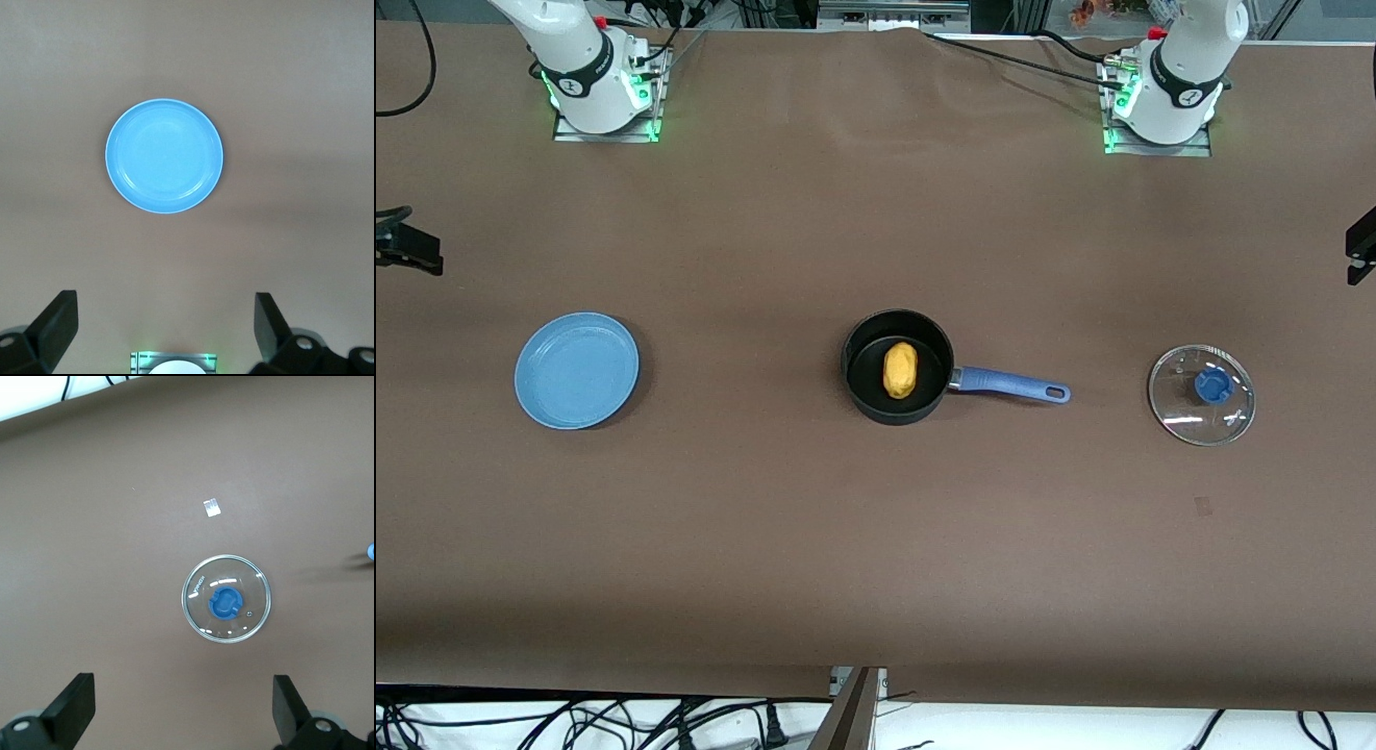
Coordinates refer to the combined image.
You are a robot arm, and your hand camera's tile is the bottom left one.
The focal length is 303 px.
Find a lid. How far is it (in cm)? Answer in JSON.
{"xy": [226, 600], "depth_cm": 55.5}
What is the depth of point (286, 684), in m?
0.14
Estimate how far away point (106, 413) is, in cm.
59.6
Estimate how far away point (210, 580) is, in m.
0.59
